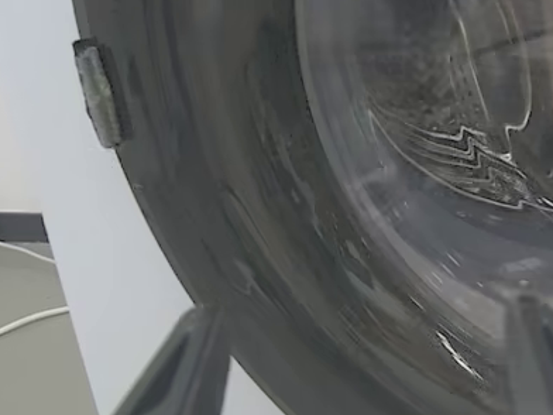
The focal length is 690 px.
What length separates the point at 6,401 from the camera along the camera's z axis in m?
0.850

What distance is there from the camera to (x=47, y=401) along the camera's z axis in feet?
2.761

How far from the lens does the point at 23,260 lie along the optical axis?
3.737ft

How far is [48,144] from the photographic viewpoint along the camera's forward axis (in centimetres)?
38.7
